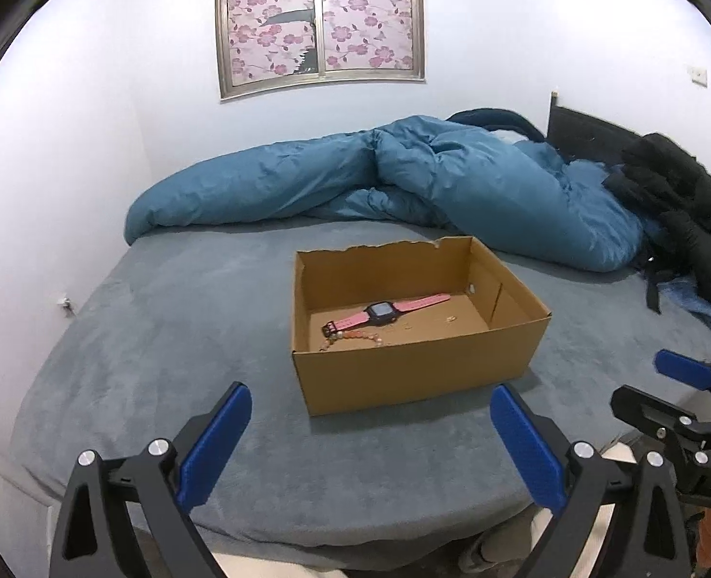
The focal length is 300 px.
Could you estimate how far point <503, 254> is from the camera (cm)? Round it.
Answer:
approx. 65 cm
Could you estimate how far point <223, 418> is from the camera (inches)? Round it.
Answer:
approx. 3 in
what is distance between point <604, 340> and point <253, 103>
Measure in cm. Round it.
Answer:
approx. 213 cm
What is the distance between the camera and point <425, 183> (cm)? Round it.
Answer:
approx. 65 cm
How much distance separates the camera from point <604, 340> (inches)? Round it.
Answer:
approx. 16 in
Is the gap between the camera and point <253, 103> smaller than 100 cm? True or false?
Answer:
false
